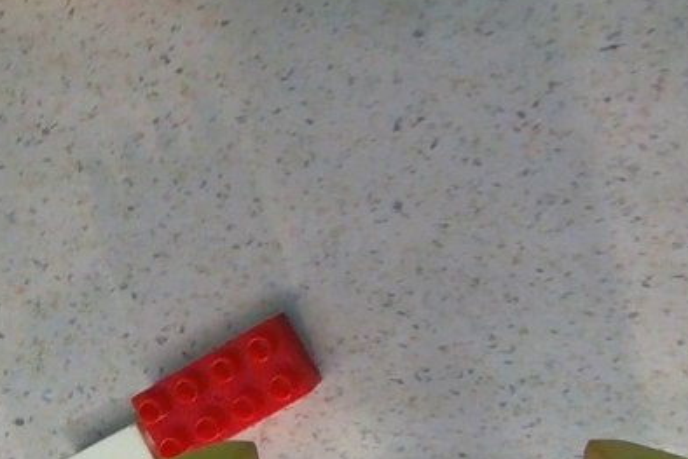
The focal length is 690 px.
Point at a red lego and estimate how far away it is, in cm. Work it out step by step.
Location: (261, 370)
Edges: (147, 437), (302, 348)
Apparent size = sqrt((302 - 147)^2 + (437 - 348)^2) = 179 px
Actual size ≈ 6.7 cm
Distance from the camera = focal length * actual size / apparent size = 690 * 6.7 / 179 = 25.8 cm
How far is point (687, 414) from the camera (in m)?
0.260
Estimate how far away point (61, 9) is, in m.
0.278
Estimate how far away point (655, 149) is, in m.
0.260
